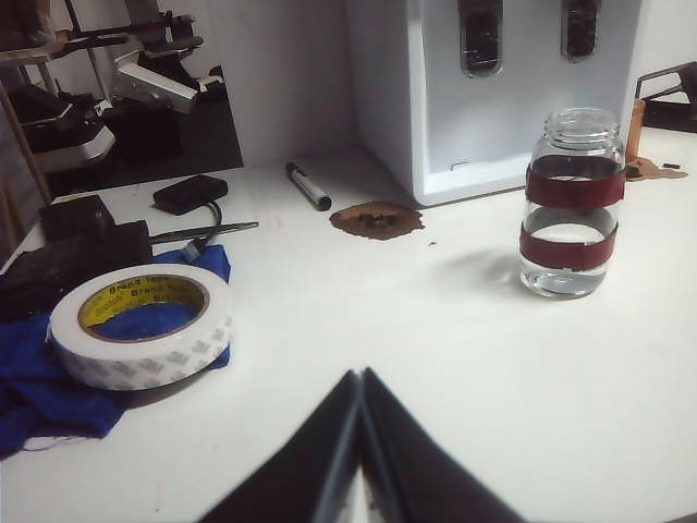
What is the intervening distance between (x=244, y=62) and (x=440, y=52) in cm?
30.8

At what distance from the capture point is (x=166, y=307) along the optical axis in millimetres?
374

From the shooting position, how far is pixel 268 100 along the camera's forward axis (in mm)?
692

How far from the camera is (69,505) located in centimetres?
27.0

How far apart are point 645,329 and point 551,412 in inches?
4.23

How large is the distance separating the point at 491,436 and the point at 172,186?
1.622 feet

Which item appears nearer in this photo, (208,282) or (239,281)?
(208,282)

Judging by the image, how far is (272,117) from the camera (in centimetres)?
70.5

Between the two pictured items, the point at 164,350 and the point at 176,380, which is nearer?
the point at 164,350

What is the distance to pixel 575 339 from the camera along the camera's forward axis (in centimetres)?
34.5

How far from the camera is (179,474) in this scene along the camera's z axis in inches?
11.07

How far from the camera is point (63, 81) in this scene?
159.13 inches

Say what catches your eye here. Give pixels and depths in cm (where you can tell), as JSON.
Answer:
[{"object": "water bottle", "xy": [573, 205]}, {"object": "tape roll", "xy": [141, 325], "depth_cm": 35.3}]

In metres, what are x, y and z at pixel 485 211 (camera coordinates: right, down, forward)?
(0.133, -0.053, 0.517)

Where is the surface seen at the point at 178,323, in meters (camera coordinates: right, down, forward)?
(-0.127, 0.043, 0.351)

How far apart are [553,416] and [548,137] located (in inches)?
7.10

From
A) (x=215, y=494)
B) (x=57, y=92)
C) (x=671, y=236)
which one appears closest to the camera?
(x=215, y=494)

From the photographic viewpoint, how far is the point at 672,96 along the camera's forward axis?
2.461ft
